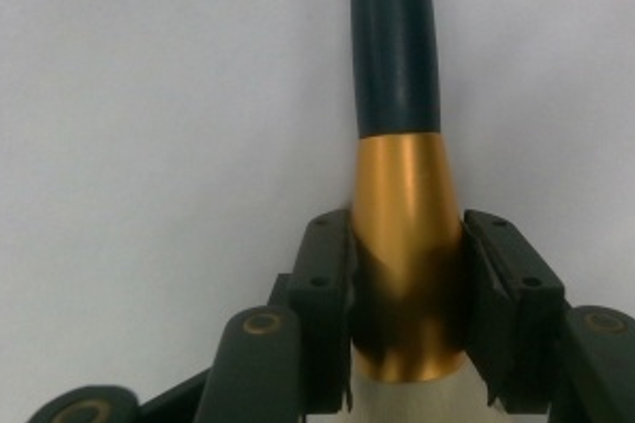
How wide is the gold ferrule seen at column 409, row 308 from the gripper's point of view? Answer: 1.8 cm
